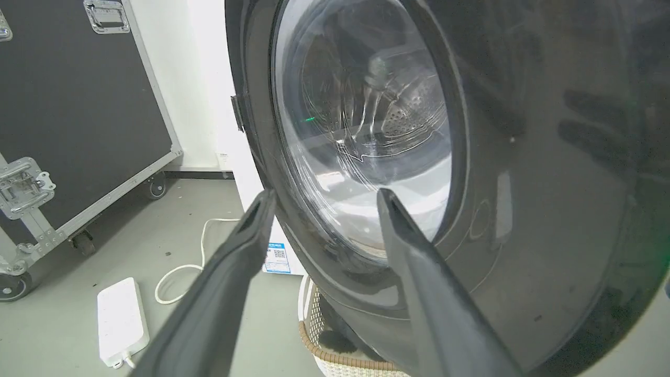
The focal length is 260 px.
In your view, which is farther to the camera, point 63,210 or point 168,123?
point 168,123

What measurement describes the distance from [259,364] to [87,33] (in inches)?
42.53

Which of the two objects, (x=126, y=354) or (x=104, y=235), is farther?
(x=104, y=235)

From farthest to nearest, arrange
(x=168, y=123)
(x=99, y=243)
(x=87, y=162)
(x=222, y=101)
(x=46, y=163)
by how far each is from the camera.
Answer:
(x=168, y=123) > (x=99, y=243) > (x=87, y=162) > (x=46, y=163) > (x=222, y=101)

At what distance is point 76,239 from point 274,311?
0.730m

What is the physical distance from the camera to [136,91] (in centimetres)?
95.2

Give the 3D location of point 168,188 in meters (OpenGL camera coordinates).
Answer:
(-0.788, -0.031, -1.215)

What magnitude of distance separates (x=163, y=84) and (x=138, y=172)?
378 mm

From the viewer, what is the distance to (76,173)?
0.758 m

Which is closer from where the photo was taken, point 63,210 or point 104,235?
point 63,210

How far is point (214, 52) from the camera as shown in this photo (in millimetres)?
413

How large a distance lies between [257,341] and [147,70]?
107.1 cm

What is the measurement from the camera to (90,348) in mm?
567

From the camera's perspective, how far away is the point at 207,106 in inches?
41.59

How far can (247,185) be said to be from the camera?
54.6 centimetres

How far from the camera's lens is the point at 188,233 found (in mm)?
909

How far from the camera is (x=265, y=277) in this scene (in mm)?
705

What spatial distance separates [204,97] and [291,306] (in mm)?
882

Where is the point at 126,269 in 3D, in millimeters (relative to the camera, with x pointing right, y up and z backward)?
(-647, -275, -782)

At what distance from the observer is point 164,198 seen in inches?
44.93

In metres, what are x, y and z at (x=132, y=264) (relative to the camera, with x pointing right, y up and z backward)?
(-0.643, -0.264, -0.799)

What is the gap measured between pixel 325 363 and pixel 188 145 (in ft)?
3.671

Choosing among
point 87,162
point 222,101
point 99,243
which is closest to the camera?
point 222,101
